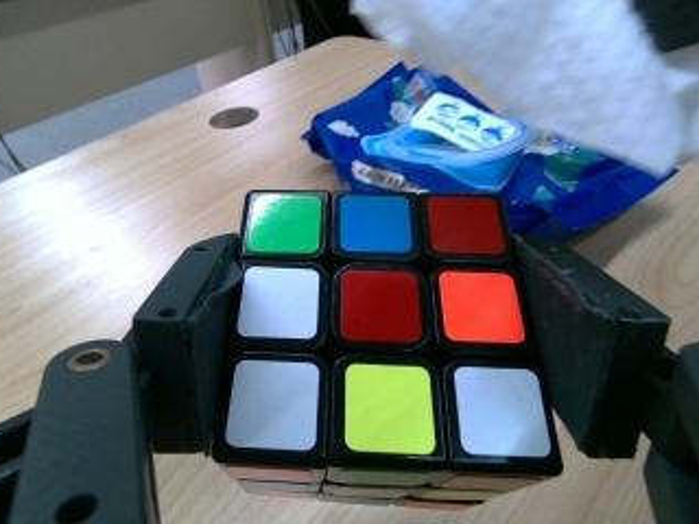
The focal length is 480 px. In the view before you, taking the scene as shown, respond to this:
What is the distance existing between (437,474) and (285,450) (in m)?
0.03

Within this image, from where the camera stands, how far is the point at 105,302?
0.897 feet

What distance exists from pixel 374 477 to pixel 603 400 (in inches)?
1.57

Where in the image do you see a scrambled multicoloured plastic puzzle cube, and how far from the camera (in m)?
[385,339], 0.091 m

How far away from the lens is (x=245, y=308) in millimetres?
92

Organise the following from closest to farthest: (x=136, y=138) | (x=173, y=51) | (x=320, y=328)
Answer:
(x=320, y=328) < (x=136, y=138) < (x=173, y=51)

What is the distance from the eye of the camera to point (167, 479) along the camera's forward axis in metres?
0.19

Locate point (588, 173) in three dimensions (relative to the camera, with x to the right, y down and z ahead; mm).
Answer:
(141, -52, 287)

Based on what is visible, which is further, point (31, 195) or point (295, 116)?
point (295, 116)

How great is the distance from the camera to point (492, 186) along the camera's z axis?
0.28 meters

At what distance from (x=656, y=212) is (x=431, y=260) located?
263 mm

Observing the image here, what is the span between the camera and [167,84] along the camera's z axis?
2161 mm

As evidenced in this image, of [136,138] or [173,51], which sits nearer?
[136,138]

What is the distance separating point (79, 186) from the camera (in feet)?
1.25

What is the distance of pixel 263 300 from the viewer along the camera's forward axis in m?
0.09

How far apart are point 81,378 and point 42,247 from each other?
312 mm

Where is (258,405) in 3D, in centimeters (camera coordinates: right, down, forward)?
(-1.6, 2.6, 8.4)

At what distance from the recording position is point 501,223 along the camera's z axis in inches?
4.27
